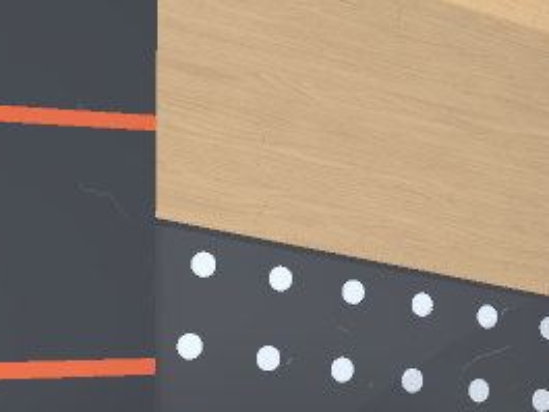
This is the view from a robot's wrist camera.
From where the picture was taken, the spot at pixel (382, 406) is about 8 inches away.
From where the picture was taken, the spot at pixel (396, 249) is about 36 inches away.
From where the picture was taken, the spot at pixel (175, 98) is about 33 inches away.
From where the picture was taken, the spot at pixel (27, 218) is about 7 inches away.
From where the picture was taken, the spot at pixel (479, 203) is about 37 inches away.
